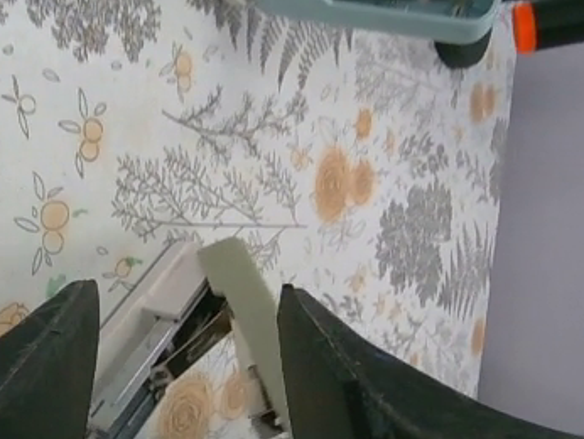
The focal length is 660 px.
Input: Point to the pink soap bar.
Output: not in this picture
Input: Locate the olive-gold bar with one point.
Output: (233,308)
